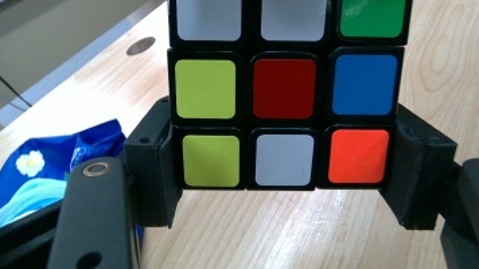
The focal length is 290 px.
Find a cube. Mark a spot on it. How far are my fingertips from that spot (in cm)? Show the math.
Where the fingertips would meet: at (268, 128), depth ≈ 11.4 cm
Cube: at (285, 74), depth ≈ 7.7 cm
Forward = object depth - fingertip depth = 7.7 - 11.4 = -3.7 cm
Right of the fingertips ≈ 0.2 cm
Down from the fingertips ≈ -1.6 cm
Total distance = √(forward² + right² + down²) = √((-3.7)² + 0.2² + (-1.6)²) = 4.0 cm
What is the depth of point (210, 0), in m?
0.072
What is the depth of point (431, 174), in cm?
7.1
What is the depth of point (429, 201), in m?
0.073
